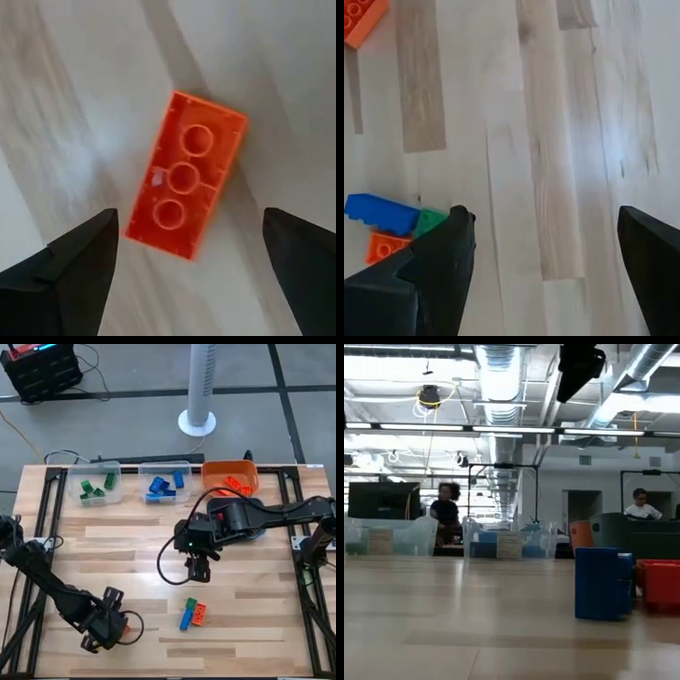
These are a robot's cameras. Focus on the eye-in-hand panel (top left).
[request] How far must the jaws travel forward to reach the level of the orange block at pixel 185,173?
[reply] 1.7 cm
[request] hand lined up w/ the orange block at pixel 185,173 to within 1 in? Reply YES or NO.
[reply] YES
